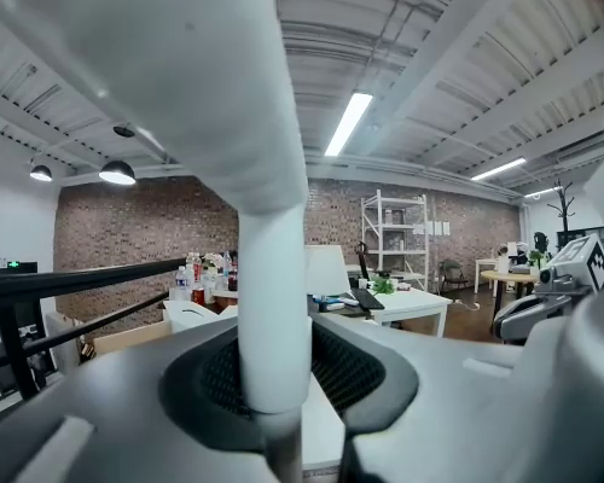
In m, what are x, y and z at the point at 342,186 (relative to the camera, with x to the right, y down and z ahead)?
(0.808, -1.073, 3.479)

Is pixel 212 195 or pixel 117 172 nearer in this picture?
pixel 117 172

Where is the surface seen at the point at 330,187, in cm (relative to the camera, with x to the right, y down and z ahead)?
(56.1, -103.6, 344.1)

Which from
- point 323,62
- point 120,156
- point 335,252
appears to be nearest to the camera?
point 335,252

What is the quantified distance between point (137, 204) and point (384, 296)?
4430 millimetres

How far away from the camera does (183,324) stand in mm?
447

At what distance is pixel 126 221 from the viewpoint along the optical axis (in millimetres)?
2800

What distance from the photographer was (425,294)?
1.267m

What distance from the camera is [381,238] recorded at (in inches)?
112.00

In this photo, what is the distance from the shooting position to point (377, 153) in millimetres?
3488

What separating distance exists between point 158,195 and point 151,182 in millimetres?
357

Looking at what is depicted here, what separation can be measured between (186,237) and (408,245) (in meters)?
4.429

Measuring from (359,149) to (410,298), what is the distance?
2673 millimetres

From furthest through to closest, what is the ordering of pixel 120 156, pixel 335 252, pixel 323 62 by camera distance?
pixel 120 156
pixel 323 62
pixel 335 252

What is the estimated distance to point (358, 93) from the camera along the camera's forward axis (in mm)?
1286

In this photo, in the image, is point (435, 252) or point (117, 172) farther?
point (435, 252)

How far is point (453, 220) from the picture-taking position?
3853mm

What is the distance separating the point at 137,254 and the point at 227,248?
197.3cm

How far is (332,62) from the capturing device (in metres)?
1.428

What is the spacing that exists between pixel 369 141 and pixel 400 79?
43.58 inches

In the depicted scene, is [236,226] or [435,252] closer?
[236,226]

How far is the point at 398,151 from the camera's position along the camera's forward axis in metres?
3.325

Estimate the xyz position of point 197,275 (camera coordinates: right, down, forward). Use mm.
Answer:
(-664, 232, 1056)
